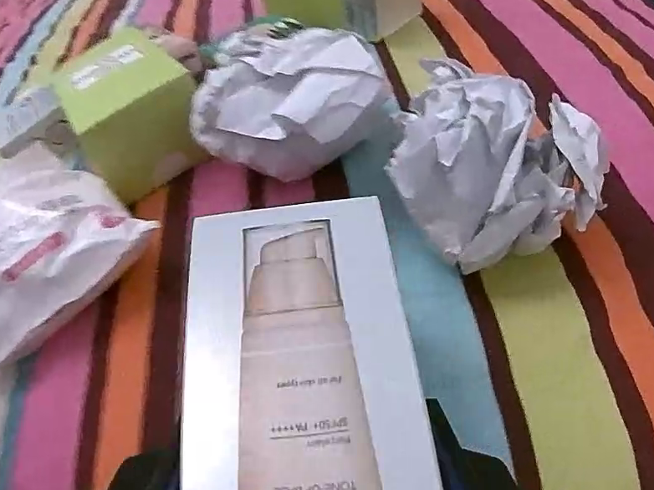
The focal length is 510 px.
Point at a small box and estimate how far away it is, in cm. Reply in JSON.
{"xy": [310, 464], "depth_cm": 8.7}
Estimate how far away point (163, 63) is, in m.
0.206
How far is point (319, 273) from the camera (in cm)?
11.1
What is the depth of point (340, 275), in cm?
11.0
